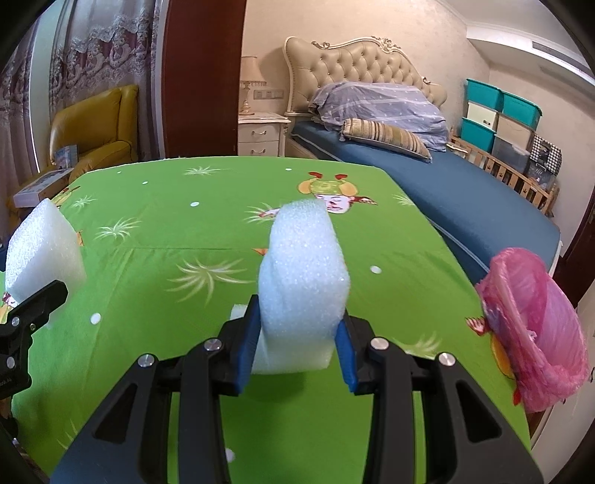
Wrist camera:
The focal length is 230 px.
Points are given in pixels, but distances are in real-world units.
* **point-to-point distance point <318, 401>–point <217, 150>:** 818 millimeters.
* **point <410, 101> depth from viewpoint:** 1453 millimeters.
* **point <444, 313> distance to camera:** 182 millimeters.
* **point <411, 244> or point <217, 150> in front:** Point <411, 244>.
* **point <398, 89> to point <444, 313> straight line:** 2005 millimeters.
